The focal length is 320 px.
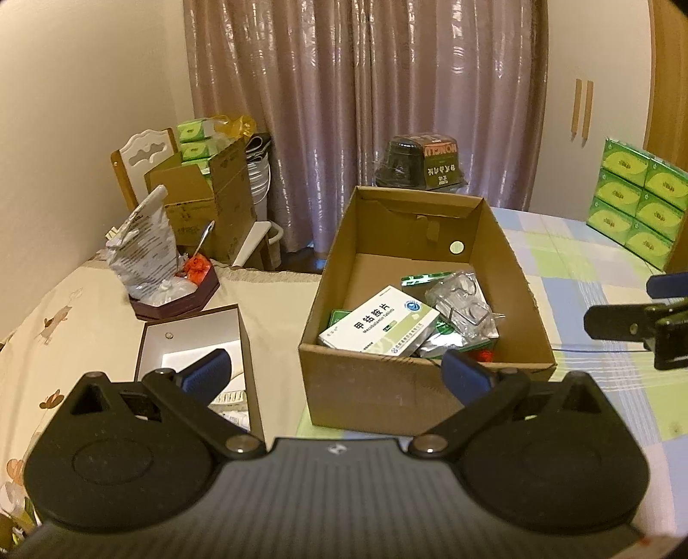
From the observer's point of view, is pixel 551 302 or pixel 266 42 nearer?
pixel 551 302

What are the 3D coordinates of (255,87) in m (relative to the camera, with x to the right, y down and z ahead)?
(-0.428, -0.967, 1.431)

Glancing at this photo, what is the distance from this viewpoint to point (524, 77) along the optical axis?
1.098 m

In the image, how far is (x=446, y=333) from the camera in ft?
1.125

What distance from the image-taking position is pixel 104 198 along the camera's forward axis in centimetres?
120.4

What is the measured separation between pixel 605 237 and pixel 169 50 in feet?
7.140

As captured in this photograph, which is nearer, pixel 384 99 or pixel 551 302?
pixel 551 302

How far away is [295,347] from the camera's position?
29.73 inches

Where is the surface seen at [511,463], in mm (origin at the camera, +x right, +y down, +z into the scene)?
(34, 37, 48)

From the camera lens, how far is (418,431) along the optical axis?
0.934 ft

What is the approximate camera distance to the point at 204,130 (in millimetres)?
1125

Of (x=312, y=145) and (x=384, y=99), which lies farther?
(x=312, y=145)

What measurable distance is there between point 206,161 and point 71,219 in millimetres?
739

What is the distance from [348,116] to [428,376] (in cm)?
141.4

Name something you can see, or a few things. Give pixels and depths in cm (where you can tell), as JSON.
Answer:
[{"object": "shallow white tray", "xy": [194, 340], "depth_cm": 71.8}, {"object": "clear blister pack", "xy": [462, 308]}, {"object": "cardboard box", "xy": [387, 387], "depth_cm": 24.6}, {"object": "dark octagonal tin", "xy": [176, 301], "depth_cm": 82.8}, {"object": "cream sheet", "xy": [86, 310], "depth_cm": 87.6}, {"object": "crumpled bag", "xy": [144, 245], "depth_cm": 87.0}]

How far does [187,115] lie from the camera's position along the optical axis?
155.9 centimetres

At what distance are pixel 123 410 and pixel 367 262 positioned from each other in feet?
1.630

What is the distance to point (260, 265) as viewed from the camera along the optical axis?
1418mm
